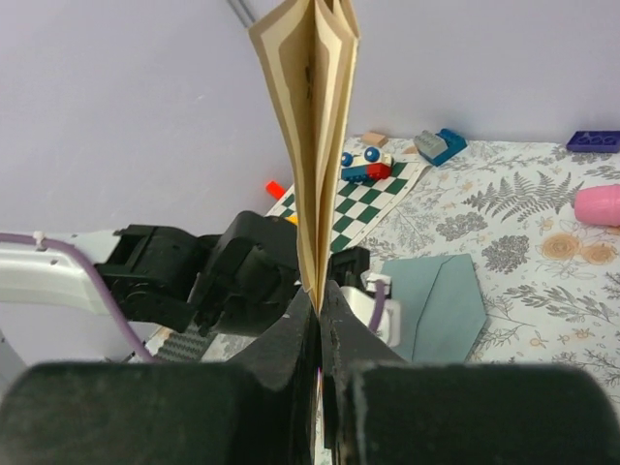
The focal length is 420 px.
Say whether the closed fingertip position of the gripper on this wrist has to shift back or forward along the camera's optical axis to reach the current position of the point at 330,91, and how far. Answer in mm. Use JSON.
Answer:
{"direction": "back", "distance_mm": 53}

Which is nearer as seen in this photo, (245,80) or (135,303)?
(135,303)

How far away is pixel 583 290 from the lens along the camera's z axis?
0.42 meters

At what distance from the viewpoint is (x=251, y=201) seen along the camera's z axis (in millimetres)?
1017

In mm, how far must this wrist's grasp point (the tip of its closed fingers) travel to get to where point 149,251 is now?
244

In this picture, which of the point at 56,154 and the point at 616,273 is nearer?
the point at 616,273

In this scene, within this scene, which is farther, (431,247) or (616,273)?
(431,247)

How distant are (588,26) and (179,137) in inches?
28.86

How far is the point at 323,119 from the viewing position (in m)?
0.10

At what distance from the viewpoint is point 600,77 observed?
0.49 meters

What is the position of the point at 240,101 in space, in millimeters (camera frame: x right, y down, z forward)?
(-155, -294, 948)

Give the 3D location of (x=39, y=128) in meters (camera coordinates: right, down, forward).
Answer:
(-0.486, -0.187, 0.763)

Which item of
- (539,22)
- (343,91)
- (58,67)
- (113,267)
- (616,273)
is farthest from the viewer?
(58,67)

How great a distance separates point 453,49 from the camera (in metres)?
0.61

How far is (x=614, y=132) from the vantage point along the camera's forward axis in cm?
52.8

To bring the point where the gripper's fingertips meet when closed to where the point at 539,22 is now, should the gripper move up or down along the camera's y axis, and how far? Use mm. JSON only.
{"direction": "up", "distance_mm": 272}

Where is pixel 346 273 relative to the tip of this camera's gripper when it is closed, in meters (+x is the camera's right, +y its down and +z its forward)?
(0.032, 0.021, 0.263)

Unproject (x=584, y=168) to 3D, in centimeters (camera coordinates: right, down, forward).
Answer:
(35.7, -8.4, 53.0)

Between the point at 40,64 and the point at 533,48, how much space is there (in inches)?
31.08

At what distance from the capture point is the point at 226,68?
3.003ft

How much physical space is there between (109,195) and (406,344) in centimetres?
65.7

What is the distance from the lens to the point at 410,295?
21.42 inches

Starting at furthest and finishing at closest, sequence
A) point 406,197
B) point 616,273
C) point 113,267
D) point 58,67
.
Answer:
1. point 58,67
2. point 406,197
3. point 616,273
4. point 113,267

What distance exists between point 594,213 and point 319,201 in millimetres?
454

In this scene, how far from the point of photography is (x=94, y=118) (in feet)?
2.64

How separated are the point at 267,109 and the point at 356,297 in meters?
0.73

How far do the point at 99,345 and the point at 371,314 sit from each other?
0.77 metres
